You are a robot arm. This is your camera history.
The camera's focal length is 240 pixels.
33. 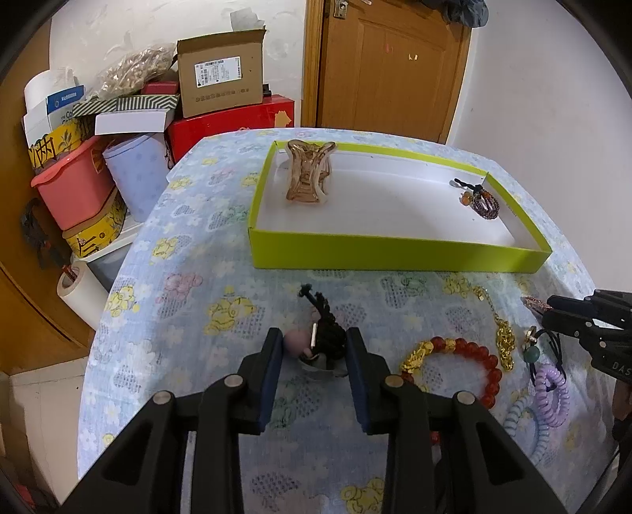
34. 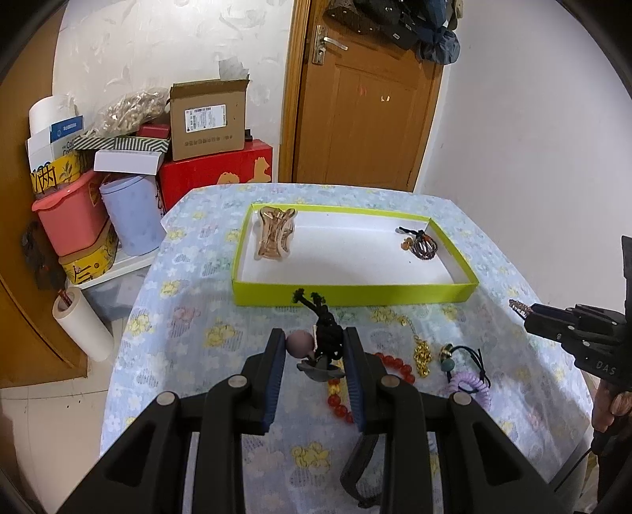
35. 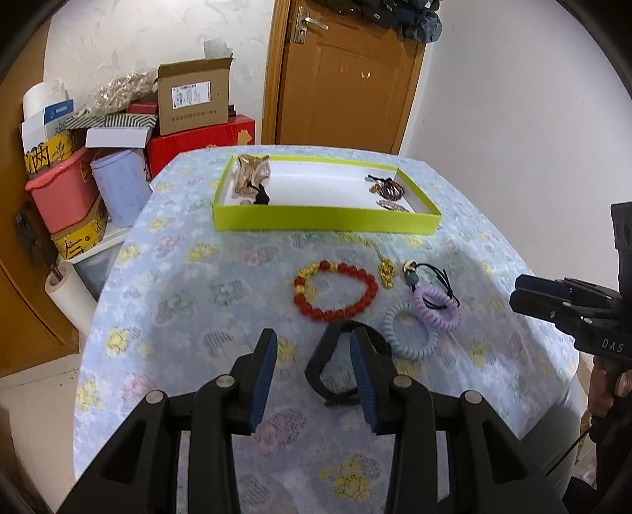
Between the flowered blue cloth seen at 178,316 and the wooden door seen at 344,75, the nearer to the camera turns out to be the flowered blue cloth.
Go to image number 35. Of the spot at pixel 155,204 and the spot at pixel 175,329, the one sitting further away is the spot at pixel 155,204.
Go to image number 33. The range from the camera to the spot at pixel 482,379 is 11.2cm.
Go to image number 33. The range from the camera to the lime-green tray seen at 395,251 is 14.7cm.
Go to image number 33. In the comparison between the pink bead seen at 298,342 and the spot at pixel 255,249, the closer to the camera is the pink bead seen at 298,342.
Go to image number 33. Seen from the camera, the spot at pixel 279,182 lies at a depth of 22.7cm.
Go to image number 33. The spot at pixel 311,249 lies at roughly 14.5cm from the camera.
